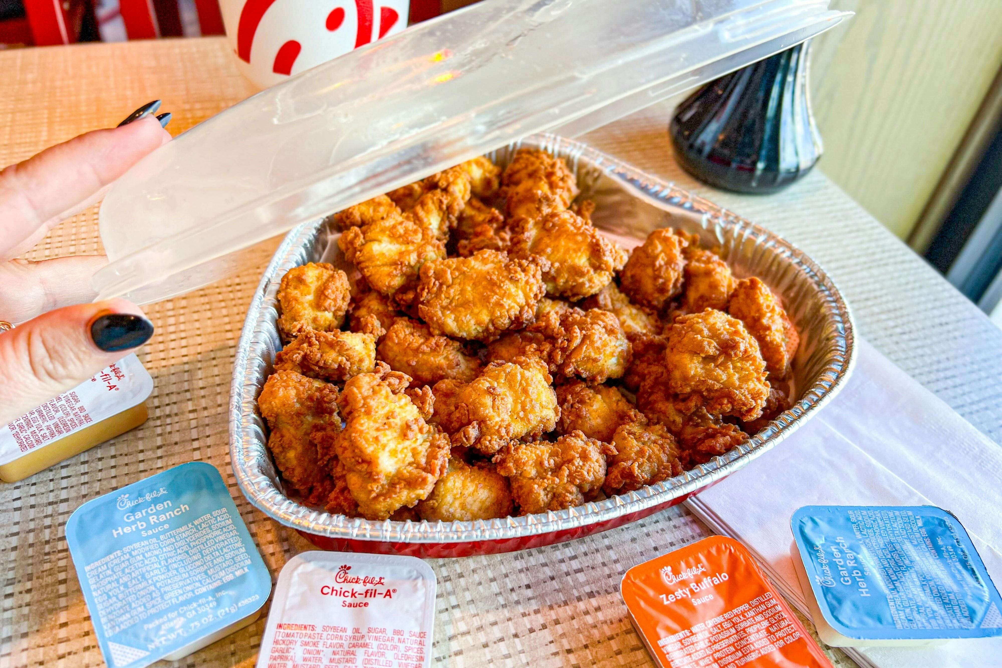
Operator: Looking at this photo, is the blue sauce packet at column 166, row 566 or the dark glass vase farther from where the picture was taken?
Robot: The dark glass vase.
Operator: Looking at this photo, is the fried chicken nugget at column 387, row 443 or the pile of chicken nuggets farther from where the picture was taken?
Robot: The pile of chicken nuggets.
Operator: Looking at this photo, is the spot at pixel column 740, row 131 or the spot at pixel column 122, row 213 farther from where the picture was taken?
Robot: The spot at pixel column 740, row 131.
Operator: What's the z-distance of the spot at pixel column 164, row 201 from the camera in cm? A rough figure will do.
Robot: Approximately 30 cm.
